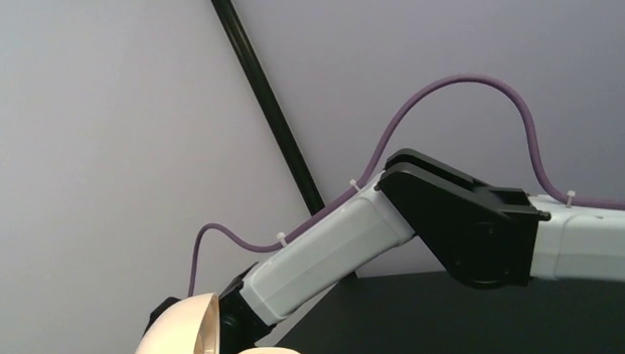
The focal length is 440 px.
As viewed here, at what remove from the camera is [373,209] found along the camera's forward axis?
1.192 feet

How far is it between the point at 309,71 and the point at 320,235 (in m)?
0.586

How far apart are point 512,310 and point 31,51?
0.811 meters

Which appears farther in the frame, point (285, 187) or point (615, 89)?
point (285, 187)

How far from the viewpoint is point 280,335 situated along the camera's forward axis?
0.853m

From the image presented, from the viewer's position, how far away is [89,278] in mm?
627

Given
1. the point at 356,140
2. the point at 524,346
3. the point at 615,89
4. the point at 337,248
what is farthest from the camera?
the point at 356,140

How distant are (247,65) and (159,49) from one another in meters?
0.206

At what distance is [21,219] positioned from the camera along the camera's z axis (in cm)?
57.8

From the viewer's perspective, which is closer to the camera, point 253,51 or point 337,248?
point 337,248

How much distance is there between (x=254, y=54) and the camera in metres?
0.966

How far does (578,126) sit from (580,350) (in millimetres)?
321

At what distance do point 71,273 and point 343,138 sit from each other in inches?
22.15

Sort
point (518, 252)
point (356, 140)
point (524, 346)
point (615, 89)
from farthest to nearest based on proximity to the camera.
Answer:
1. point (356, 140)
2. point (615, 89)
3. point (524, 346)
4. point (518, 252)

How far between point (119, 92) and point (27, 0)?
7.38 inches

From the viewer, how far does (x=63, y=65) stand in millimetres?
674

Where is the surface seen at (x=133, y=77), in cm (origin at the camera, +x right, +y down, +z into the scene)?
(-31.8, -17.6, 76.1)

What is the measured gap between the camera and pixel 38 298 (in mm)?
570

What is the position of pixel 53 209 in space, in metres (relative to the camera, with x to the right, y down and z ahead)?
(-0.383, 0.048, 0.612)

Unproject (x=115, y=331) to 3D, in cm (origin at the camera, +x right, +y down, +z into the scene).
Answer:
(-30.5, 23.8, 63.7)

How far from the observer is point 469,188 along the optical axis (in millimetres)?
385

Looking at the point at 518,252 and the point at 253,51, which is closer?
the point at 518,252

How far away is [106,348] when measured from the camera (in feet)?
2.038
